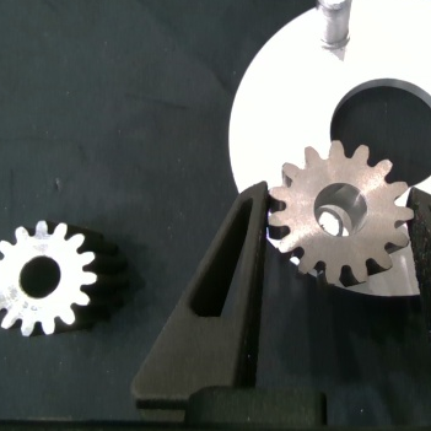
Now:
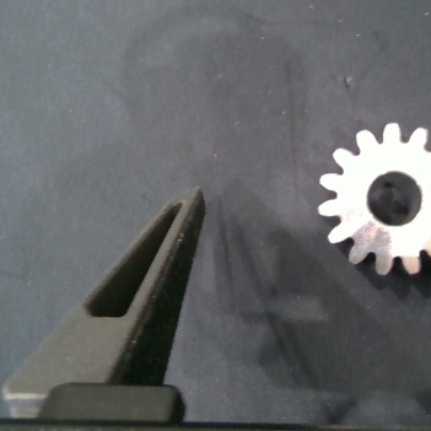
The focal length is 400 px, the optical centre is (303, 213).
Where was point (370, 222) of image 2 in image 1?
[20, 296]
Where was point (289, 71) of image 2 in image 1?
[13, 176]
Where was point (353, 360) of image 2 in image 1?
[45, 408]
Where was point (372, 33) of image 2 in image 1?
[78, 146]
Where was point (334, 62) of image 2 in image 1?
[48, 168]
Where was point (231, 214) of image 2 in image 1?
out of view
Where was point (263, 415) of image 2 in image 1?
out of view
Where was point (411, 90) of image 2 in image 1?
[104, 188]
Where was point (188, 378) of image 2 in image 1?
out of view
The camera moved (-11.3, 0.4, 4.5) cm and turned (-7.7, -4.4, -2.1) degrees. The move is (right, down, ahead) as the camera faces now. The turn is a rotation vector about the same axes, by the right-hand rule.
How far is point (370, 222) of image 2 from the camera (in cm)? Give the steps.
Match in image 1: (20, 296)
Lens distortion: small
With the camera's turn undone = (20, 296) rotated by (7.7, 4.4, 2.1) degrees = (66, 229)
Shift in x = 66 − 370 = -304 px
Pixels from centre = 66 − 303 = -237 px
Depth = (focal length × move right − pixels from centre × move ahead) / shift = (400 × (-11.3) − (-237) × 4.5) / (-304) = (-4520 − (-1066.5)) / (-304) = -3453.5 / (-304) = 11.4 cm
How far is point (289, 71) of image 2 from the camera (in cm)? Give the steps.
Match in image 1: (13, 176)
Lens distortion: small
With the camera's turn undone = (13, 176) rotated by (7.7, 4.4, 2.1) degrees = (54, 114)
Shift in x = 54 − 289 = -235 px
Pixels from centre = 54 − 303 = -249 px
Depth = (focal length × move right − pixels from centre × move ahead) / shift = (400 × (-11.3) − (-249) × 4.5) / (-235) = (-4520 − (-1120.5)) / (-235) = -3399.5 / (-235) = 14.5 cm
